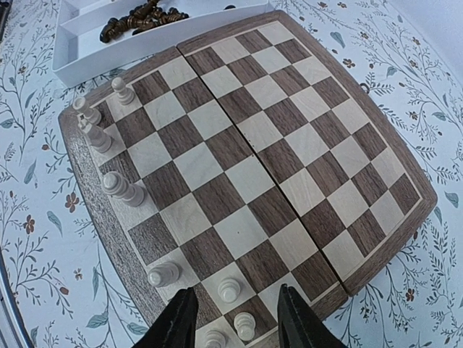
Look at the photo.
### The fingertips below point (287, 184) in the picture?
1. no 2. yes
2. yes

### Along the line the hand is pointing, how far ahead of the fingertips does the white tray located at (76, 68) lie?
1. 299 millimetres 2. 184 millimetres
2. 184 millimetres

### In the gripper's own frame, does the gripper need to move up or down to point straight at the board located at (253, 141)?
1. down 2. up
2. up

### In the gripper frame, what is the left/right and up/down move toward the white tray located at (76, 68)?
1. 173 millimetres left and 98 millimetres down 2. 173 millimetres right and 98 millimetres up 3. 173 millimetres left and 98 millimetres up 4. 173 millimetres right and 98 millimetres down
3. 173 millimetres left and 98 millimetres up

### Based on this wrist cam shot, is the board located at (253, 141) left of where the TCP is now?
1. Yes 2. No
2. No

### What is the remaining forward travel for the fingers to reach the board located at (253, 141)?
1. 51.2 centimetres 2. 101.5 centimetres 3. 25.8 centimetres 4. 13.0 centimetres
4. 13.0 centimetres

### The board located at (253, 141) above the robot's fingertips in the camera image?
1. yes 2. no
1. yes

